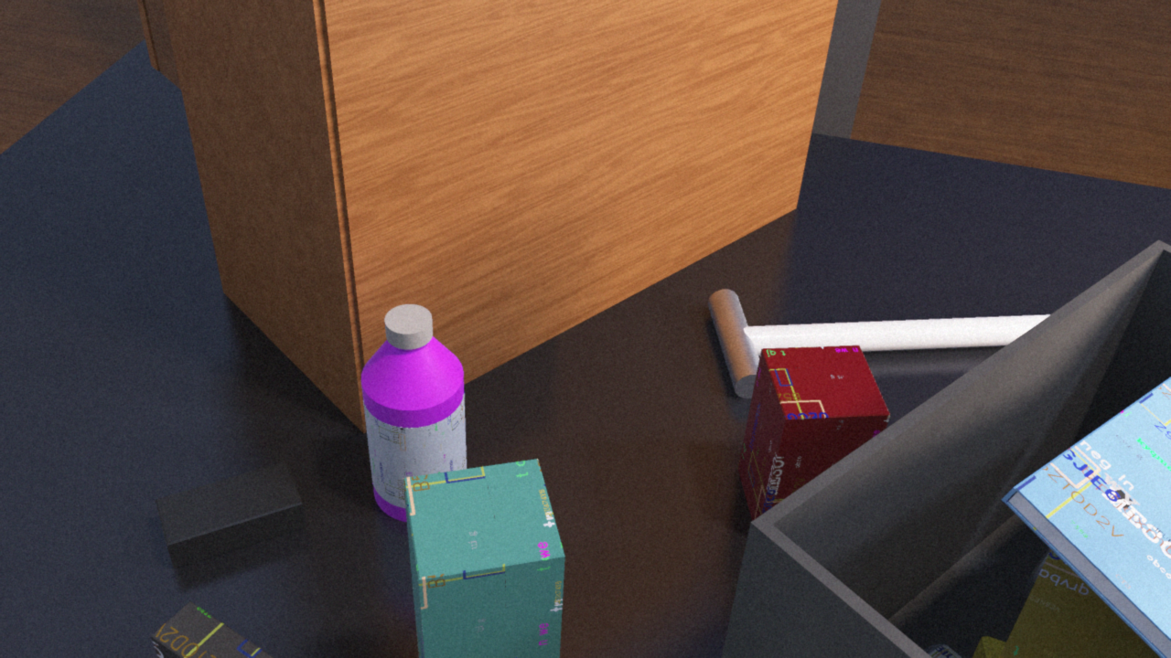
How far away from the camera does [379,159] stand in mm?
720

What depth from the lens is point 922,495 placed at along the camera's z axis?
0.648 metres

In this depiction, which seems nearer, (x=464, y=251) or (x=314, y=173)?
(x=314, y=173)

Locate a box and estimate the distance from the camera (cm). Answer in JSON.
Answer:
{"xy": [805, 419], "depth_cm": 71.5}

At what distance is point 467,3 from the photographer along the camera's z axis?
70.3 cm

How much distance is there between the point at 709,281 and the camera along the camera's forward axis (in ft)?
3.358

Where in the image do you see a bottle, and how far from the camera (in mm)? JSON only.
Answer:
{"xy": [412, 407], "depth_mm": 719}

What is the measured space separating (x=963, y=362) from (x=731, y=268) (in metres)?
0.223

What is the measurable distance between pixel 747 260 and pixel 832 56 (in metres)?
1.221

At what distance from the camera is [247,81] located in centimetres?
74.9

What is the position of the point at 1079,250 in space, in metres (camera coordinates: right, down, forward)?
(0.482, -0.076, 1.088)

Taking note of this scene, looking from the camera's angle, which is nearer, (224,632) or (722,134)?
(224,632)

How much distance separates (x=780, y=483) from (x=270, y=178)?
0.414m

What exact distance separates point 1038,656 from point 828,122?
5.875 ft

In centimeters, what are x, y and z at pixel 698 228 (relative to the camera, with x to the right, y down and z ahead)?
(10.3, -9.2, 101.9)

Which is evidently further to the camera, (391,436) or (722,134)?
(722,134)

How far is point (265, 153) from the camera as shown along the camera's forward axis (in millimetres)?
776

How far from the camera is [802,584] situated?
50.7cm

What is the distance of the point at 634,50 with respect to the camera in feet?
2.733
